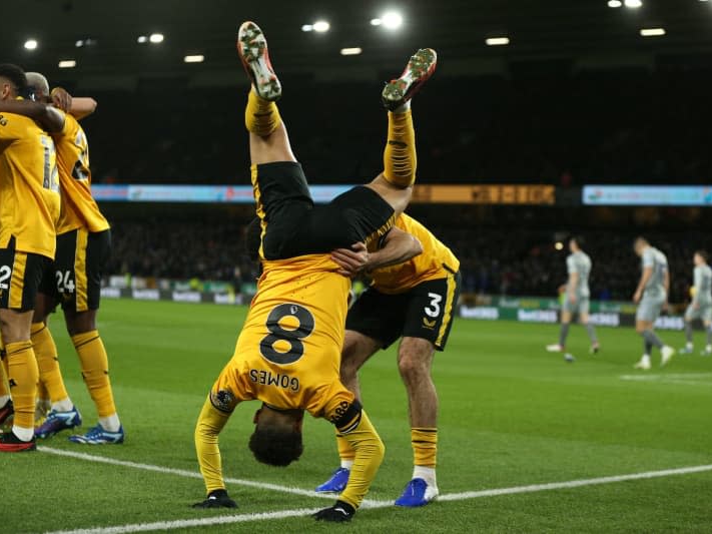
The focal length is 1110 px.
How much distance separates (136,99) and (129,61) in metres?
6.95

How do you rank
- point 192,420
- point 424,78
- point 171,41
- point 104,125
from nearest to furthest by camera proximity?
point 424,78, point 192,420, point 171,41, point 104,125

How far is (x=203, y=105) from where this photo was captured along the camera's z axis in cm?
4936

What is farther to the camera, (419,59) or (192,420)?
(192,420)

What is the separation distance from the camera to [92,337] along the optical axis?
25.8 feet

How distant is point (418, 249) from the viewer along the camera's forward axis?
6.01 m

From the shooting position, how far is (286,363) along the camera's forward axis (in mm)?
5276

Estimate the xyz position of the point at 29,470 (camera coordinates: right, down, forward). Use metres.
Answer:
(-1.95, 1.21, 6.63)

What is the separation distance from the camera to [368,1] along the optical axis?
3119cm

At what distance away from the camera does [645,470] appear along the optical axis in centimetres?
781

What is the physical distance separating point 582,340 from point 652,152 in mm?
17552

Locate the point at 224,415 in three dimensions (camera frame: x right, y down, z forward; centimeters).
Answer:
(-64, 73, 543)

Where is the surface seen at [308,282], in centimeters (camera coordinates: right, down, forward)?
(-24, 8, 555)

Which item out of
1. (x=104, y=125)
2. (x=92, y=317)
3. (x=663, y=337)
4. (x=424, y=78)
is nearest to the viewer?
(x=424, y=78)

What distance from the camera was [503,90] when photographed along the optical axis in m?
43.7

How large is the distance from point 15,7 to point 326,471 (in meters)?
28.8

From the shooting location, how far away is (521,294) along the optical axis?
37775 millimetres

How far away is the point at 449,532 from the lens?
543 cm

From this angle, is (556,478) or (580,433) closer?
(556,478)

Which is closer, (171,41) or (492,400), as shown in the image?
(492,400)

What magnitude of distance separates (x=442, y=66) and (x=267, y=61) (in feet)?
130

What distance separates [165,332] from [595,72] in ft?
83.1

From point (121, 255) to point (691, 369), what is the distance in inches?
1395
